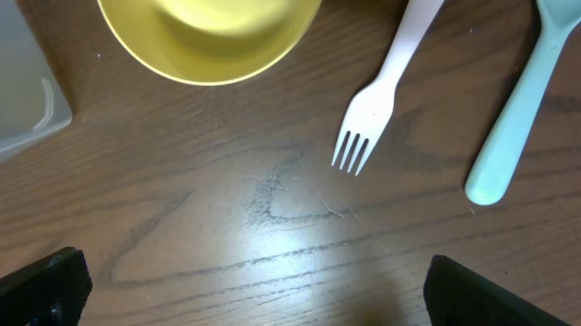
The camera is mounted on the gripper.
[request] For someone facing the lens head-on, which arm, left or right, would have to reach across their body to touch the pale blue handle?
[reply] Right
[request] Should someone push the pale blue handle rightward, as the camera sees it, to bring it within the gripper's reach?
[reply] No
